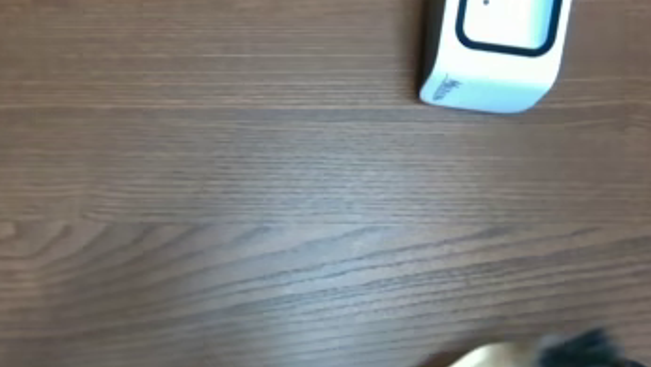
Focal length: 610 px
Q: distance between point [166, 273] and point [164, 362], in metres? 0.063 m.
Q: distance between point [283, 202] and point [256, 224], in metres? 0.026 m.
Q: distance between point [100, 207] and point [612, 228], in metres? 0.396 m.
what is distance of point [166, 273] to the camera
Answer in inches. 17.4 in.
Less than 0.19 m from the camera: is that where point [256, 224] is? No.
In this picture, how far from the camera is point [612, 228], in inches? 19.7 in.
